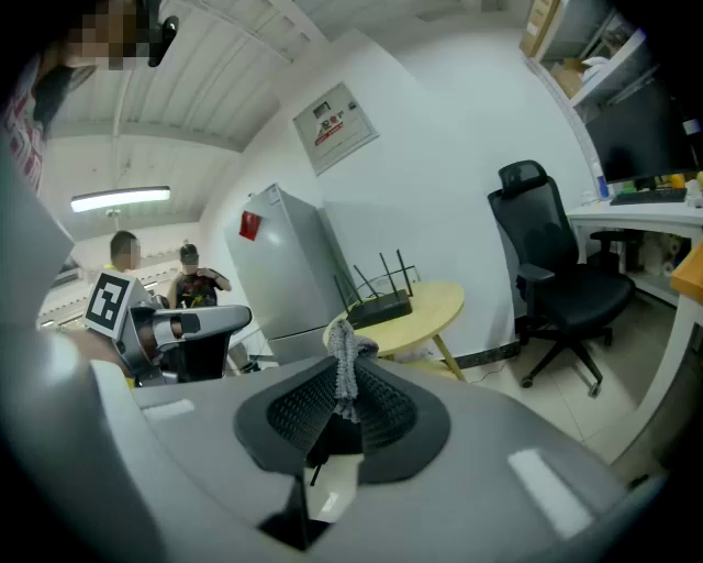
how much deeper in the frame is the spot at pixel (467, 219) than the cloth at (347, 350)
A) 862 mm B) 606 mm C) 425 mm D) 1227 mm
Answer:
B
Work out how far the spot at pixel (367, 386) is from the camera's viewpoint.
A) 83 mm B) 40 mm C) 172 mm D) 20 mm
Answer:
A
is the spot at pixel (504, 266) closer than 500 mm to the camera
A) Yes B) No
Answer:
B
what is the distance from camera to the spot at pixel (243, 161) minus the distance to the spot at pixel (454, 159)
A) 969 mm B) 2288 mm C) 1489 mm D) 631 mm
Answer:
D
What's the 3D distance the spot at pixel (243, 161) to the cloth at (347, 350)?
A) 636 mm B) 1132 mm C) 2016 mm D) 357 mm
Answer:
C
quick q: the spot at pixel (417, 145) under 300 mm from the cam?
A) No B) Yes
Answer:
A
